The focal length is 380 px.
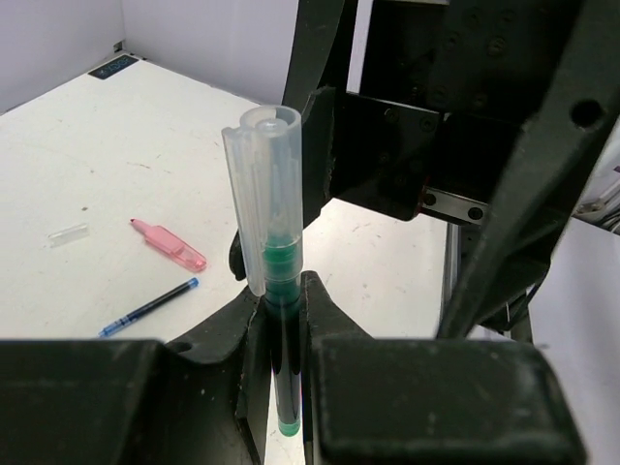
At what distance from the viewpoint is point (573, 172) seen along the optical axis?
11.4 cm

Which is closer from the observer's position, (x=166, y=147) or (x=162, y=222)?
(x=162, y=222)

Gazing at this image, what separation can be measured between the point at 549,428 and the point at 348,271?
1.607 feet

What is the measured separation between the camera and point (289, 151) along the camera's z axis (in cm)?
7.2

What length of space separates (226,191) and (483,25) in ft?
1.551

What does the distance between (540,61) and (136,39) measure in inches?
34.51

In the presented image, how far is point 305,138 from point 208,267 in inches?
14.31

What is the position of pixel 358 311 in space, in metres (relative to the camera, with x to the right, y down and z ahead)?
(0.071, 0.095, 0.479)

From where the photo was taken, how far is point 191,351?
0.072 m

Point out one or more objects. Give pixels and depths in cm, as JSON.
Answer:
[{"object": "green pen", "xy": [279, 291], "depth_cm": 9.8}]

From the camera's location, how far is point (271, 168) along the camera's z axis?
7.2 cm

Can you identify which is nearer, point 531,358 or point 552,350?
point 531,358

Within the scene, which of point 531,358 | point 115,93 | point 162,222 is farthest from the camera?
point 115,93

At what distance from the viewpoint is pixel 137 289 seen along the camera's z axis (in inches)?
16.91

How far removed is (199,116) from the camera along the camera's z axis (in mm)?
675

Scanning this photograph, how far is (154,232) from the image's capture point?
475 mm

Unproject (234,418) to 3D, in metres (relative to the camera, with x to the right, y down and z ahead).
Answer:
(-0.012, 0.032, 0.066)

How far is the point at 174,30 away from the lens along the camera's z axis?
759 mm
